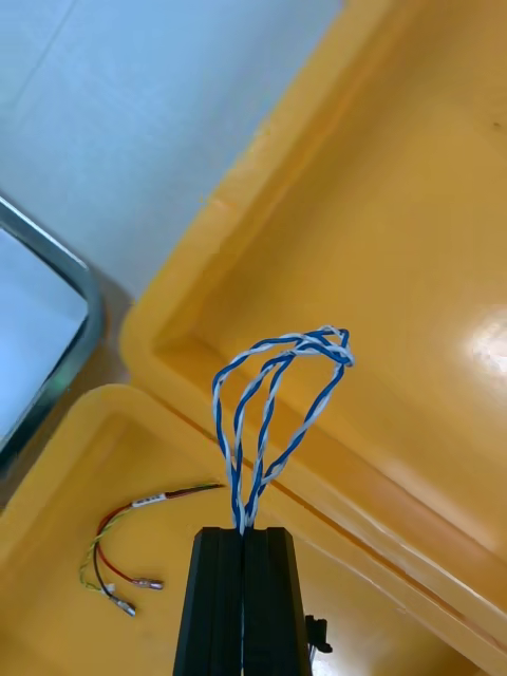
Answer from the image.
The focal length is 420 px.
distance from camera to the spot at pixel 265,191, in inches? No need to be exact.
8 in or so.
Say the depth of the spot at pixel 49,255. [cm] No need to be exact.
The spot at pixel 49,255 sits about 23 cm away.
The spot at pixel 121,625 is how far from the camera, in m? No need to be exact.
About 0.30 m from the camera.
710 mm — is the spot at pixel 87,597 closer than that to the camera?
Yes
